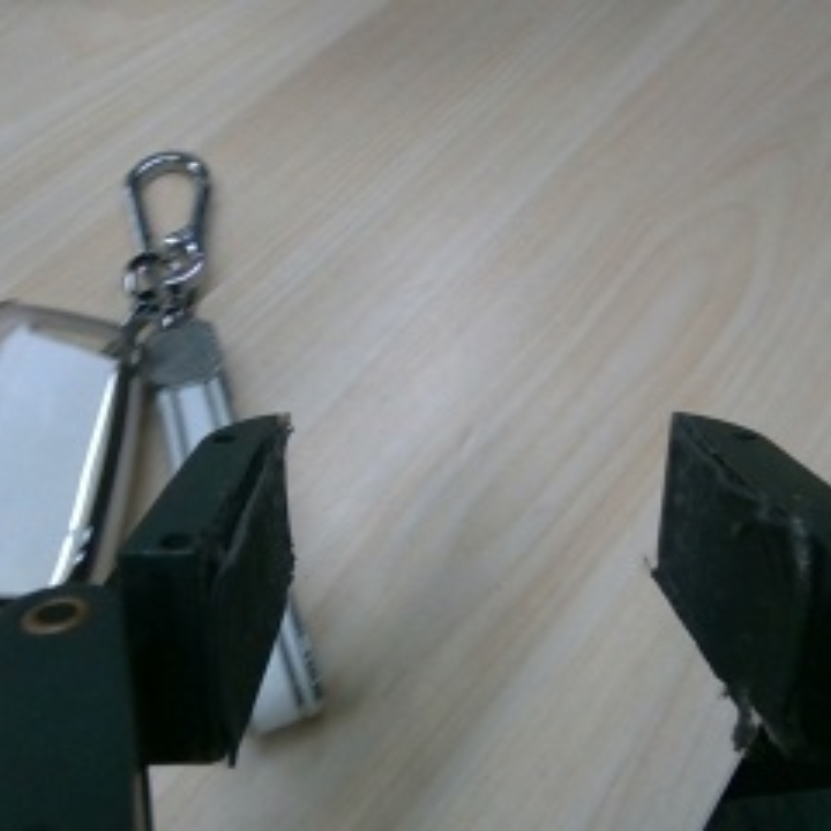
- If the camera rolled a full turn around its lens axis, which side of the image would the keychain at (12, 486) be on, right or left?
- left
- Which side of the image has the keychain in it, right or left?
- left
